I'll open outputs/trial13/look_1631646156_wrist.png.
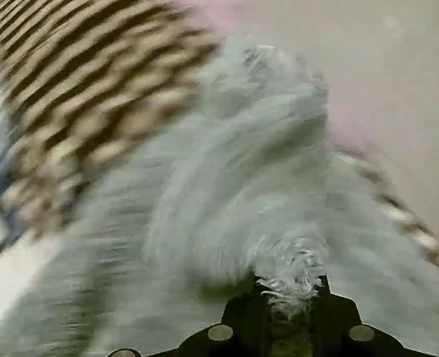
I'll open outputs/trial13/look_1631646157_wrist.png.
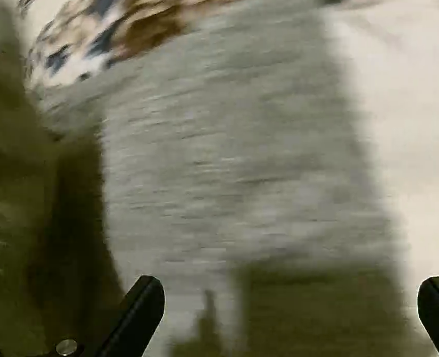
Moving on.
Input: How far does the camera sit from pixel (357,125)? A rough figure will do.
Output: 18 centimeters.
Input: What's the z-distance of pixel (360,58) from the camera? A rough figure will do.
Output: 18 centimeters.
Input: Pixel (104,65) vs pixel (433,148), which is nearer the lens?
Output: Pixel (433,148).
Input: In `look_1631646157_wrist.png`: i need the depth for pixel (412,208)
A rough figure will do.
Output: 16 centimeters.
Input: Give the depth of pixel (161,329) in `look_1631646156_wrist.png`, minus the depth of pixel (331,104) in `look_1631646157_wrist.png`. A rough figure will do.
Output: -8 centimeters.
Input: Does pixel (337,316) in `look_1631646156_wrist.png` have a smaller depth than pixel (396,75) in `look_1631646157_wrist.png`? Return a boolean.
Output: True
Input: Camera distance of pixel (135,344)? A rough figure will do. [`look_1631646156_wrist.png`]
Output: 10 centimeters.
